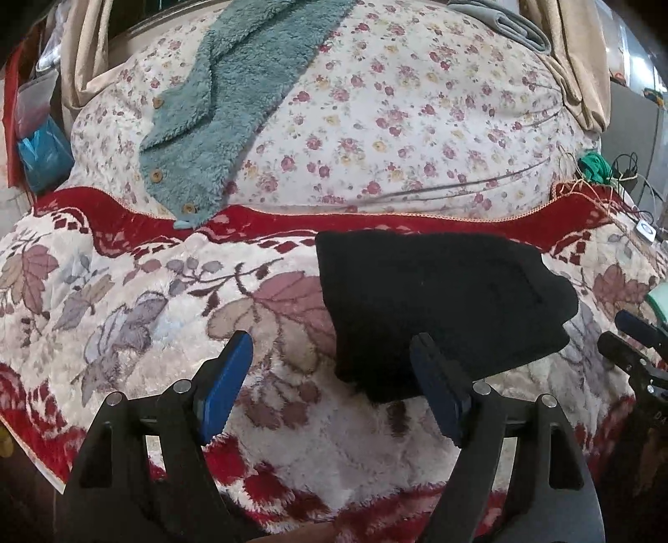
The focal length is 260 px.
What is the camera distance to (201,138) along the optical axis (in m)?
0.395

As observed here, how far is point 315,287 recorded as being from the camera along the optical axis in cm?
26.0

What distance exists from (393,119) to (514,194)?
0.304 meters

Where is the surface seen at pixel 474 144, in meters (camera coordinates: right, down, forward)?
(0.299, -0.268, 0.427)

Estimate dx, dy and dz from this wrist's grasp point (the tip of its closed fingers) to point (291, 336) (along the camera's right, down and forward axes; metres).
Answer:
(-0.033, 0.019, 0.079)

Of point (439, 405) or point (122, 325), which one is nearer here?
point (439, 405)

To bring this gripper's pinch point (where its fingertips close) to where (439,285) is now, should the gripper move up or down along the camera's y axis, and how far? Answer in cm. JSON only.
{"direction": "up", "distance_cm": 2.5}

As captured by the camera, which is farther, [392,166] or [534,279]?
[392,166]

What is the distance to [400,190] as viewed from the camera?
0.434 metres

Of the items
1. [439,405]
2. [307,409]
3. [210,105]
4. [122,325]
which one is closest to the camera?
[439,405]

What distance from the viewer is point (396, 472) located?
12.7cm

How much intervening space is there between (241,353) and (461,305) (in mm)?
157

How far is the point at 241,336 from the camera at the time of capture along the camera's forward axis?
0.353 feet

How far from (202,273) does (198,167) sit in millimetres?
250

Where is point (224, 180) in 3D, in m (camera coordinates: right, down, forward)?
(-0.190, -0.165, 0.411)

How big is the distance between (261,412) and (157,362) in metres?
0.106

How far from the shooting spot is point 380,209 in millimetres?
454

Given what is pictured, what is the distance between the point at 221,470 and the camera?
0.367ft

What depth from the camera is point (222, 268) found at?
28.8cm

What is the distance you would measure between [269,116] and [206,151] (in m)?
0.136

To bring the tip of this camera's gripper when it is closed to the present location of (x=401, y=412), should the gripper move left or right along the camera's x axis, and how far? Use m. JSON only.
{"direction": "right", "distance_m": 0.051}

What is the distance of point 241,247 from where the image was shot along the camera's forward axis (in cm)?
33.3

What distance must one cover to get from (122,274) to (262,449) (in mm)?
331

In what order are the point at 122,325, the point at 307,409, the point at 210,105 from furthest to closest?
the point at 210,105, the point at 122,325, the point at 307,409

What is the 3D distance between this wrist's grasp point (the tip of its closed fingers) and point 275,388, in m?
0.075

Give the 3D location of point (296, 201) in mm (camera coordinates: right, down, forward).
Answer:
(-62, -130, 449)
